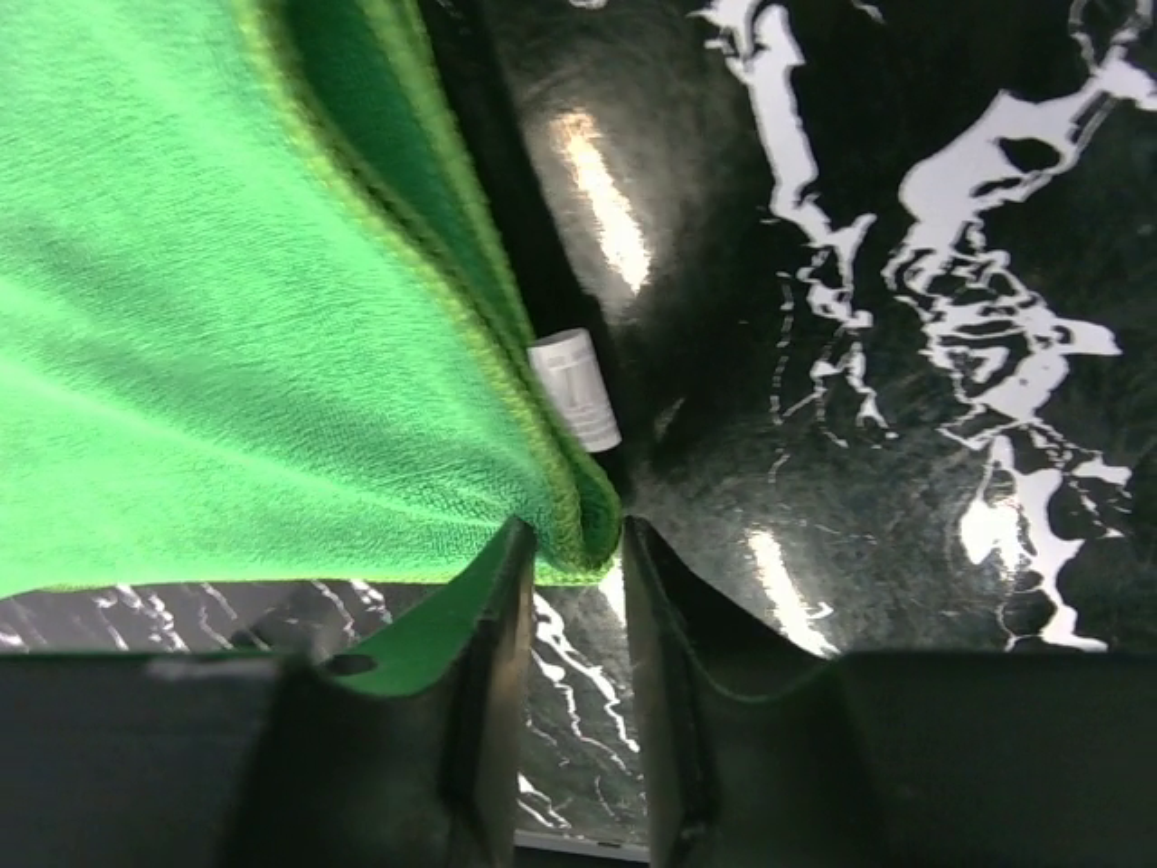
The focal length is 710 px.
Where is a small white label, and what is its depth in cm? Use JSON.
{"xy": [564, 362], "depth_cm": 13.2}
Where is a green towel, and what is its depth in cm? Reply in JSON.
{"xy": [266, 378], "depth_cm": 14.8}
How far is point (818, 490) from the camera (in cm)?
14.1
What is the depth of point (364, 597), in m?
0.222
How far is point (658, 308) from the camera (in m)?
0.128
